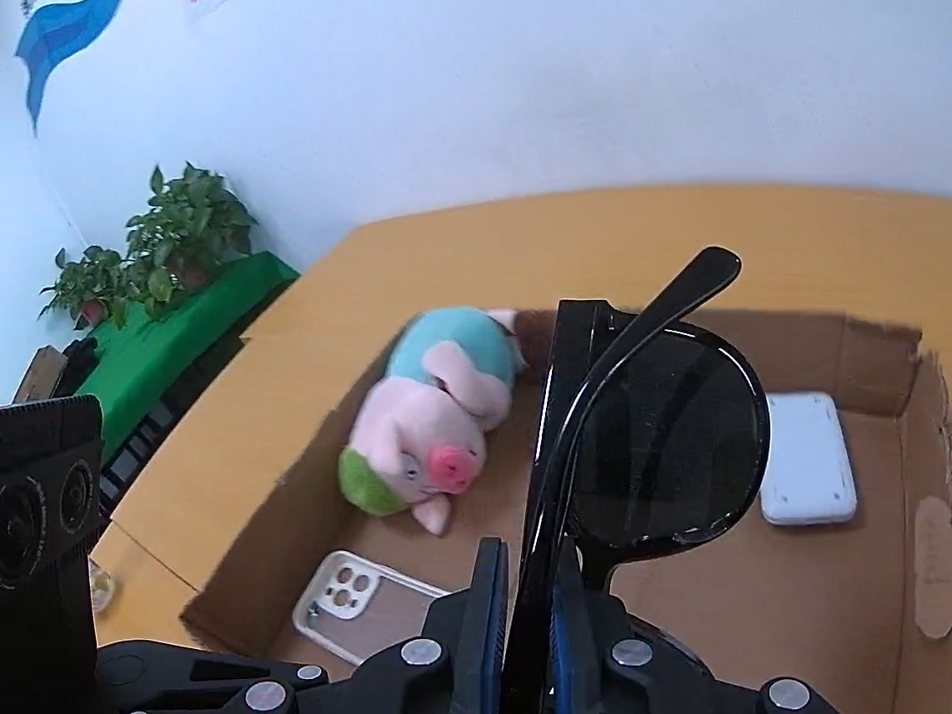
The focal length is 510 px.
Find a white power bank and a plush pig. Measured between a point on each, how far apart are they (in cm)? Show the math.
White power bank: at (806, 484), depth: about 28.3 cm
Plush pig: at (417, 438), depth: about 34.0 cm
Gap across the image: about 25.0 cm
Depth gap = 34.0 - 28.3 = 5.7 cm
Straight-line distance = sqrt(gap across the image^2 + depth gap^2) = sqrt(25.0^2 + 5.7^2) = 25.6 cm
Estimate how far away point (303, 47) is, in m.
0.71
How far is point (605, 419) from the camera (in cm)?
11.9
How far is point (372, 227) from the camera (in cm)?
98.4
